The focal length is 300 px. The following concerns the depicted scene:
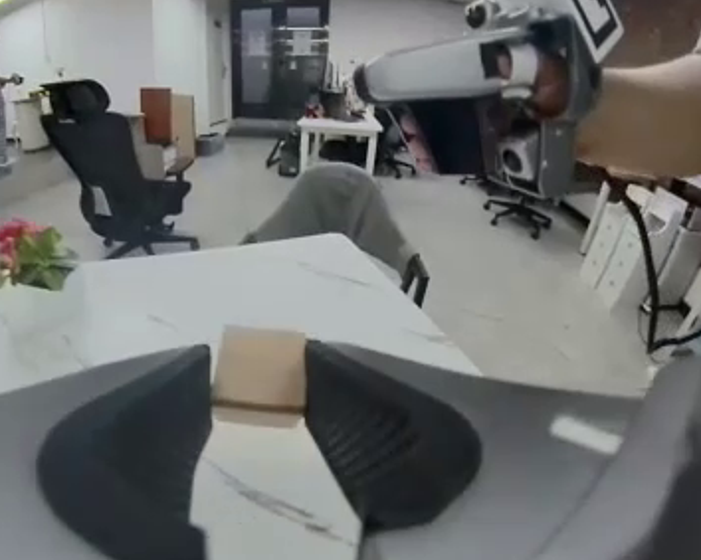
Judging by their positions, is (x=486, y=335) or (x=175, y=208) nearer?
(x=175, y=208)

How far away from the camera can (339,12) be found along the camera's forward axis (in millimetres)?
3705

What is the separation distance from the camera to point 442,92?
147 mm

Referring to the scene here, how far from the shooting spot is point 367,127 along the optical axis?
6.556 feet

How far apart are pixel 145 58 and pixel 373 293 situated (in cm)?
374.0

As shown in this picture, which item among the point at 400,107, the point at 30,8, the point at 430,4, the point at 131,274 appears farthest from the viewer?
the point at 430,4

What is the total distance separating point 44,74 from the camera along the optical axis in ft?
6.141

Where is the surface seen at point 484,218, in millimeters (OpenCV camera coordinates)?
(1285, -527, 2861)

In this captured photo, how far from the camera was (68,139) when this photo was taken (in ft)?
2.518

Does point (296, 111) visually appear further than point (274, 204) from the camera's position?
Yes

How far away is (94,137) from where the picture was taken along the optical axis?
795mm

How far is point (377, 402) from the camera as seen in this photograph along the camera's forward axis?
93mm

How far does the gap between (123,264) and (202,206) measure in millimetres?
2189

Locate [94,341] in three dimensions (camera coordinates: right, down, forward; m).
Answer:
(-0.314, 0.101, 0.295)

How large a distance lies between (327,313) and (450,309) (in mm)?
1462

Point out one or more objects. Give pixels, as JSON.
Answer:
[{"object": "small tan wooden block", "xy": [262, 374]}]

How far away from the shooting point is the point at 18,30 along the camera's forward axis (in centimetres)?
136.0

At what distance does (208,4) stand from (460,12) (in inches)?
167.34
